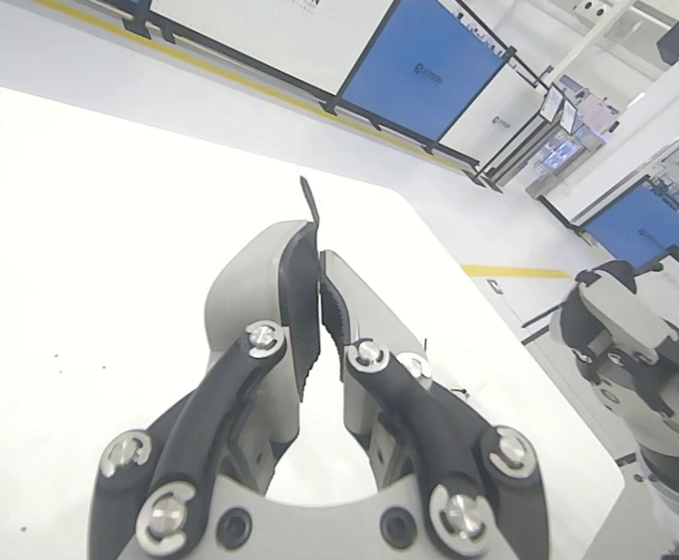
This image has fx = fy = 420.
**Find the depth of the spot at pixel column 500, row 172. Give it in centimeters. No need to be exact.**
339

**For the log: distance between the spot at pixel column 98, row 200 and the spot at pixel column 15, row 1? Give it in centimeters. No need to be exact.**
175

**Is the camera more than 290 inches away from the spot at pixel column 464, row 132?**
No.

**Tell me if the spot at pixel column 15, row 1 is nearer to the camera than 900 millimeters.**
No.

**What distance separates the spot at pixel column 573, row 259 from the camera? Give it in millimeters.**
3112

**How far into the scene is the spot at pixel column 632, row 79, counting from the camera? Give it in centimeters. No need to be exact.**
375

